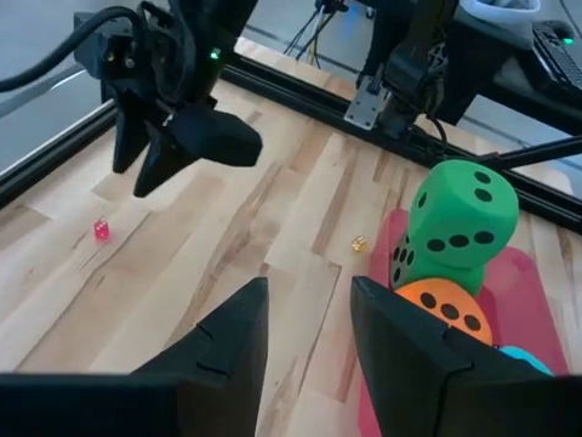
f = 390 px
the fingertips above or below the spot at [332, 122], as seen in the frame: Below.
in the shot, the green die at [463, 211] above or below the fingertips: Above.
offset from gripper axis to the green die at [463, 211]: Right: 15 centimetres; down: 5 centimetres.
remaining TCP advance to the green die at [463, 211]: 23 centimetres.
